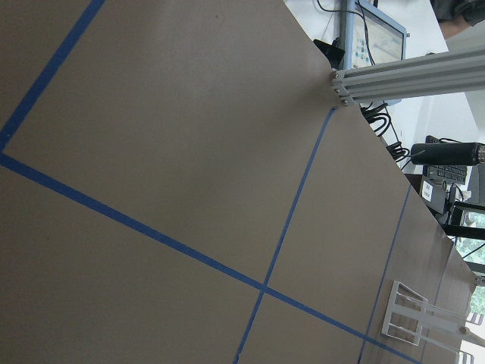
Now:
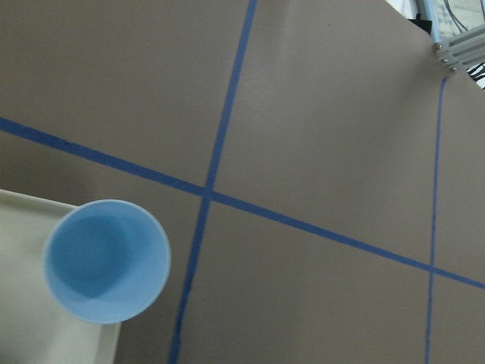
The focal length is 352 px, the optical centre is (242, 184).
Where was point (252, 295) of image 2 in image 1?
[23, 279]
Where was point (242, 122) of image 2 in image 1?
[66, 85]
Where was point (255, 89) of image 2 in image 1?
[96, 53]
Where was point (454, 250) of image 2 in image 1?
[294, 274]
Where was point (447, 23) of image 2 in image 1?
[363, 59]
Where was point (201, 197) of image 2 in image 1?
out of view
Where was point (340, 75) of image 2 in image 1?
[213, 71]
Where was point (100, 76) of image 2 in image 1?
out of view
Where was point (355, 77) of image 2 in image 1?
[231, 78]
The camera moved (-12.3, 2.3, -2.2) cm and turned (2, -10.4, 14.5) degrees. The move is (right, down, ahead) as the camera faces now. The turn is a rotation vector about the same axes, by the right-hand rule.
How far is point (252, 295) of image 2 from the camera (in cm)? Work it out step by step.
Same point in image 1: (23, 279)
Lens distortion: small
Without the rotation = (23, 279) rotated by (-2, 10.4, -14.5) degrees = (130, 325)
Disparity in x = 130 - 252 = -122 px
Pixels from centre = 130 - 242 = -112 px
Depth = (focal length * move right - pixels from centre * move ahead) / disparity = (352 * (-12.3) - (-112) * (-2.2)) / (-122) = (-4329.6 - 246.4) / (-122) = -4576 / (-122) = 37.5 cm
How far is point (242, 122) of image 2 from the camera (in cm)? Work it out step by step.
Same point in image 1: (66, 85)
Lens distortion: small
Without the rotation = (66, 85) rotated by (-2, 10.4, -14.5) degrees = (125, 140)
Disparity in x = 125 - 242 = -117 px
Pixels from centre = 125 - 242 = -117 px
Depth = (focal length * move right - pixels from centre * move ahead) / disparity = (352 * (-12.3) - (-117) * (-2.2)) / (-117) = (-4329.6 - 257.4) / (-117) = -4587 / (-117) = 39.2 cm
